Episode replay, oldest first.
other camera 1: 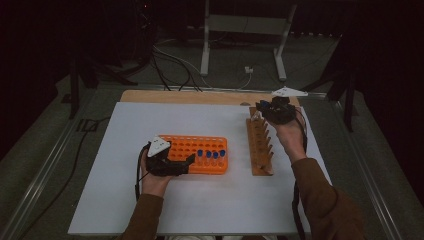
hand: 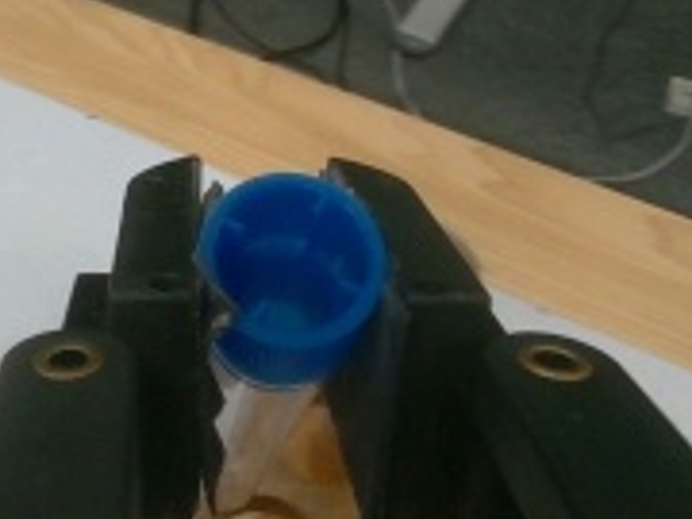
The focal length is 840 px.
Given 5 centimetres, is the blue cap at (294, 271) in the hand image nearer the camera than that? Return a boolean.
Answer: false
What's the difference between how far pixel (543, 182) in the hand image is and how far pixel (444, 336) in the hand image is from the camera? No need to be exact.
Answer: roughly 32 centimetres
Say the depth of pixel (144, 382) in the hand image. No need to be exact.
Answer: roughly 8 centimetres
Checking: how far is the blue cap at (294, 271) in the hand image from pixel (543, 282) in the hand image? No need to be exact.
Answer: roughly 28 centimetres
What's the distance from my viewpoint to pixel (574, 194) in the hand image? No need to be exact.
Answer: roughly 40 centimetres
